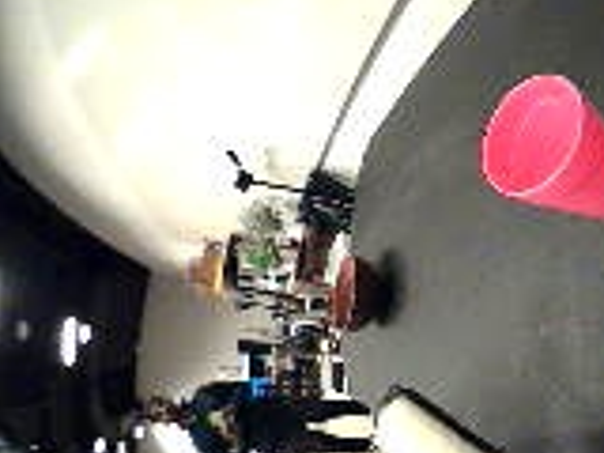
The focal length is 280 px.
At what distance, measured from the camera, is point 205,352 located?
19.930 feet

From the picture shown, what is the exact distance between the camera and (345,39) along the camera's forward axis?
741mm

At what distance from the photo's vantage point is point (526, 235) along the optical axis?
0.26 m

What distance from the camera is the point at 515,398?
8.77 inches

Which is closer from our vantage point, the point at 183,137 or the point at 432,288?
the point at 432,288

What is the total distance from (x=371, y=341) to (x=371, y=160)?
62.9 centimetres

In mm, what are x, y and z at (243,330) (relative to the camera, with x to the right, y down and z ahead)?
(-1368, 2226, 6423)

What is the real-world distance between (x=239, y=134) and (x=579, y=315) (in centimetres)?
134.0

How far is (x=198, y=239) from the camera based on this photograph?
10.346 ft

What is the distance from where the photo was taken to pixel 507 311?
0.27m

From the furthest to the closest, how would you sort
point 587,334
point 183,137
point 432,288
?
point 183,137
point 432,288
point 587,334

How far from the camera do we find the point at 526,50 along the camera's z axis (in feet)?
0.95

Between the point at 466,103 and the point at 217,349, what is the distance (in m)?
6.73

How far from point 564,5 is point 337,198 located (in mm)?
1225

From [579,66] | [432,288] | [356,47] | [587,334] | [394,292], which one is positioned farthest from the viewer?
[356,47]

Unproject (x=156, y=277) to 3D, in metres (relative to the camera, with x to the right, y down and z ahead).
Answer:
(-3.333, 1.108, 6.569)

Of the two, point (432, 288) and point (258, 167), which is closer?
point (432, 288)

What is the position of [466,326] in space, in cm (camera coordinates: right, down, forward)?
(21.1, 14.1, 33.5)

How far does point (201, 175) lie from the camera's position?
1.76m

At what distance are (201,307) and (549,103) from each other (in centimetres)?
702.4

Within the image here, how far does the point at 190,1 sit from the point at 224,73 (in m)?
0.29

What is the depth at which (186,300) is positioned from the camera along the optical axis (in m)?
6.49

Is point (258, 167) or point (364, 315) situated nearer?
point (364, 315)
